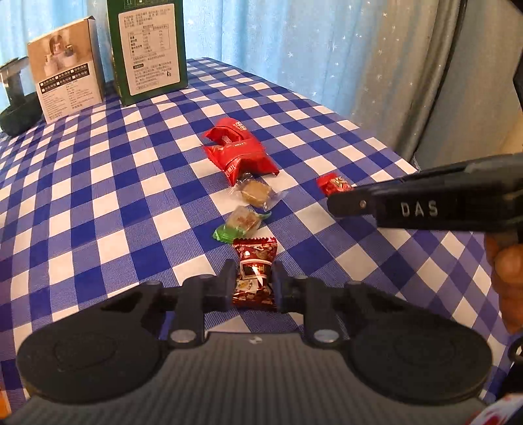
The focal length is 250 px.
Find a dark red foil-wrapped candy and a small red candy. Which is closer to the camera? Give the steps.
Dark red foil-wrapped candy: at (253, 293), depth ≈ 14.0 cm
Small red candy: at (227, 130), depth ≈ 25.5 cm
Compare the depths: 14.0 < 25.5
Closer to the camera: dark red foil-wrapped candy
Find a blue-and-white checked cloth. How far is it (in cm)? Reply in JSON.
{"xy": [113, 196], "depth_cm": 21.4}
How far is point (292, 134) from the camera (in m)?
0.30
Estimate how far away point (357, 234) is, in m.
0.20
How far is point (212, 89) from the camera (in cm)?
39.1
